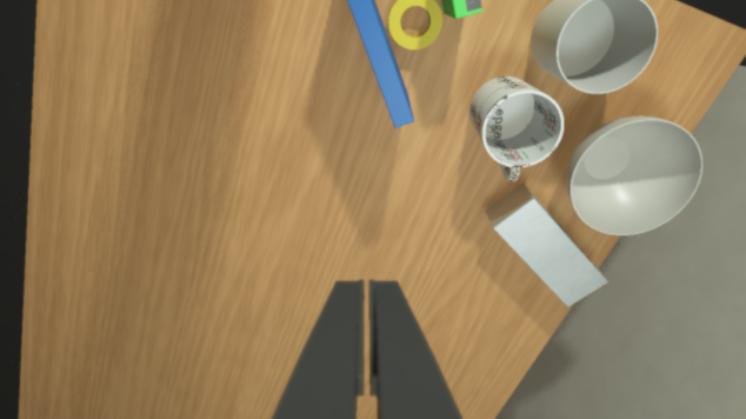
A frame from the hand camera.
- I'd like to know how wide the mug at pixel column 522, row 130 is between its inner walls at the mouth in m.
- 0.075 m
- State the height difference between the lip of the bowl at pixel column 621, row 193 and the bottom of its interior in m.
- 0.066 m
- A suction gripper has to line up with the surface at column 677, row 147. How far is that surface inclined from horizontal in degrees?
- 65 degrees
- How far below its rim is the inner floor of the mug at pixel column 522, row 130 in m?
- 0.081 m
